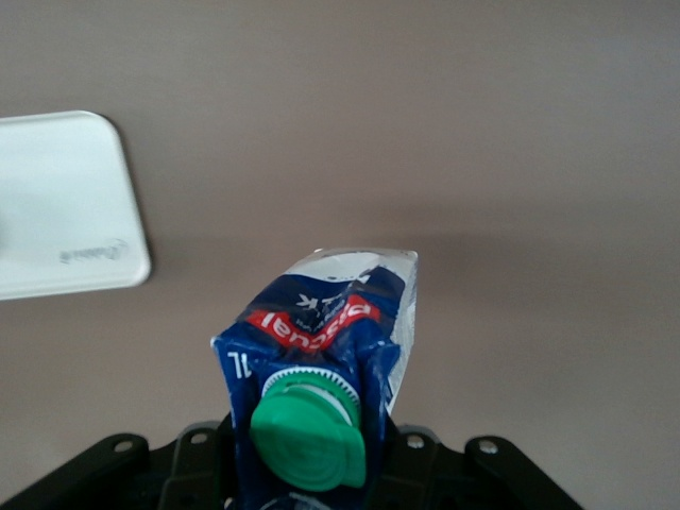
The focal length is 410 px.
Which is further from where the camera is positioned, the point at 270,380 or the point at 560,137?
the point at 560,137

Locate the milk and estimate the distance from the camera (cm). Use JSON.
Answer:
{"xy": [323, 320], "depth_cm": 12.8}

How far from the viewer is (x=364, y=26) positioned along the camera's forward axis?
1.523 ft

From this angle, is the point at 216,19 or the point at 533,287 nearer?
the point at 216,19

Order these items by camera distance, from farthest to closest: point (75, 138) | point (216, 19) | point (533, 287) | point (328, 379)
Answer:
point (533, 287) > point (75, 138) > point (216, 19) > point (328, 379)

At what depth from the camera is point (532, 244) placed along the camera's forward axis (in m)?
0.554

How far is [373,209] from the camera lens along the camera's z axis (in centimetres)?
53.2

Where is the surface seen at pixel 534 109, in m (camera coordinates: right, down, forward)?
(0.235, -0.179, 0.499)

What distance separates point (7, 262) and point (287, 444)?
60.4cm

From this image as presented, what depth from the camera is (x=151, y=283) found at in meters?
0.552

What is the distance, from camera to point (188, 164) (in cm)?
50.5

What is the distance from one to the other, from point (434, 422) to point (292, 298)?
58.2 centimetres

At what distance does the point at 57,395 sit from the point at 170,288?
0.254 metres

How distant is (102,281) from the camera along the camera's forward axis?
544 millimetres

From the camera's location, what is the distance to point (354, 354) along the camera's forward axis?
113 mm

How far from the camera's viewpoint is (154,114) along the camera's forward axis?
0.486 metres

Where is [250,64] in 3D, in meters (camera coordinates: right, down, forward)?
(-0.107, -0.222, 0.473)

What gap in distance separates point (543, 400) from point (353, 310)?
0.630 metres
